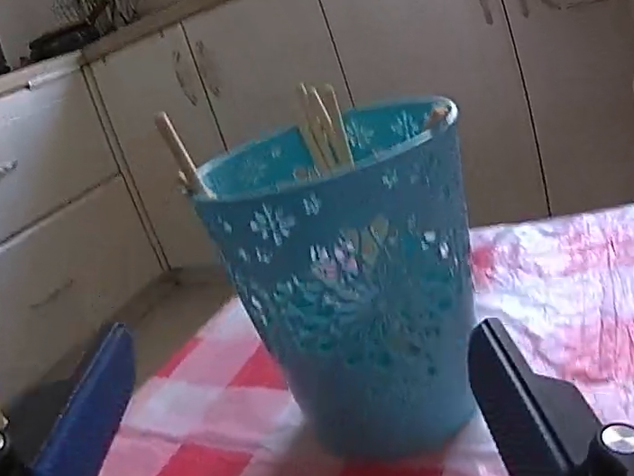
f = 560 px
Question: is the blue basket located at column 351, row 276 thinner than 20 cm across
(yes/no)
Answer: Yes.

